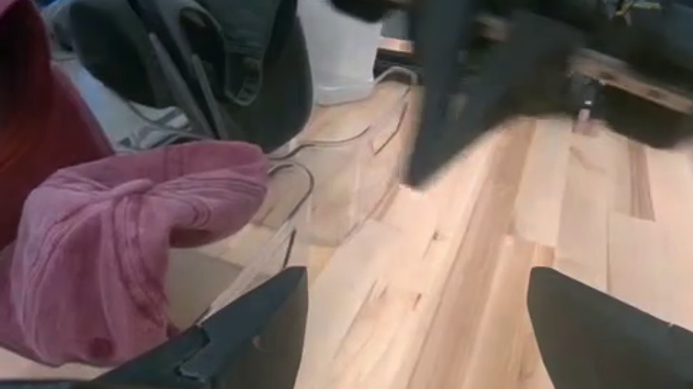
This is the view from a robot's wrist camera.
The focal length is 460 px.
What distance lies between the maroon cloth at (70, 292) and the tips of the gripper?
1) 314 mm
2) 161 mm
2) 161 mm
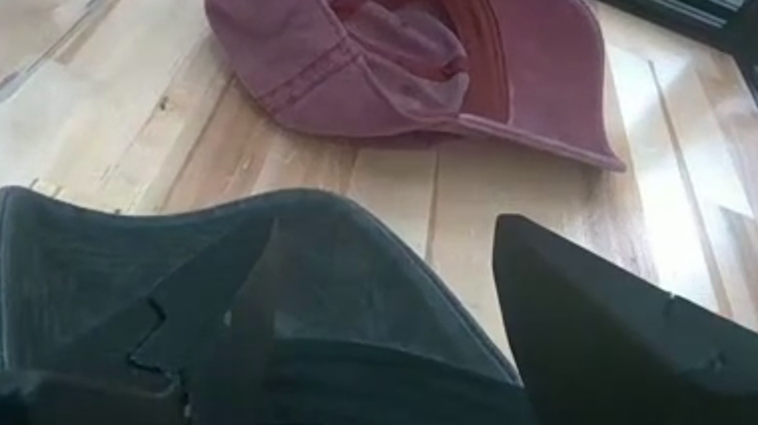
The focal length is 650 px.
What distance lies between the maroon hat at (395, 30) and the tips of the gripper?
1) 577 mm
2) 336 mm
2) 336 mm
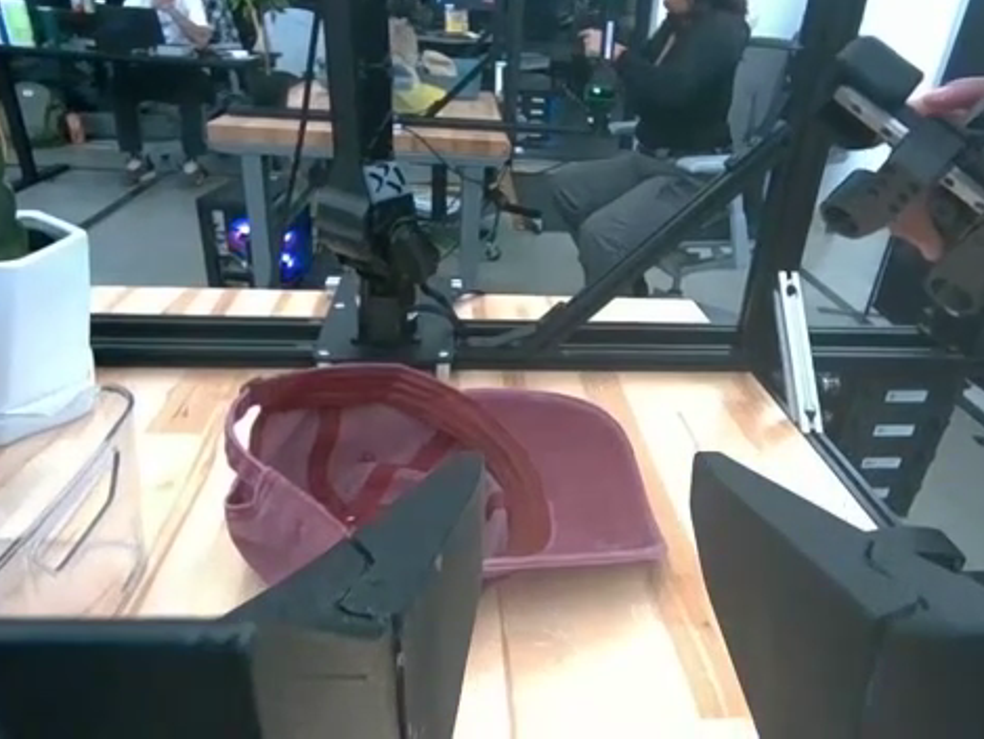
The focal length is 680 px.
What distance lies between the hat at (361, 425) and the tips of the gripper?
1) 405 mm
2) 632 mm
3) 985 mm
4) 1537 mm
1) 405 mm
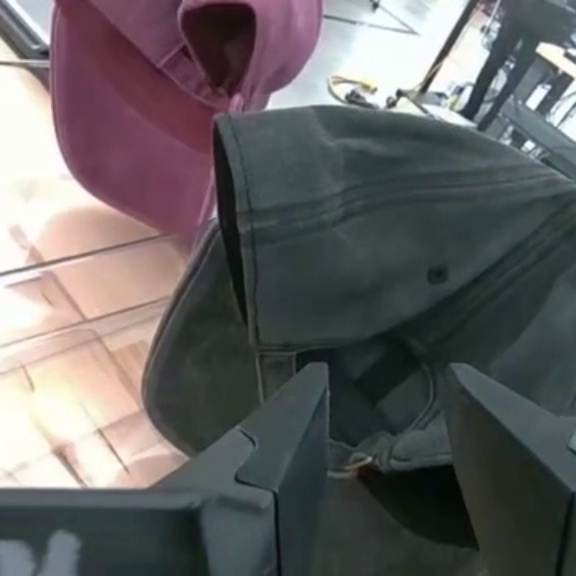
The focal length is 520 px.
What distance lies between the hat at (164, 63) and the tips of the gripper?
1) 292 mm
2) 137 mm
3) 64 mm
1) 292 mm
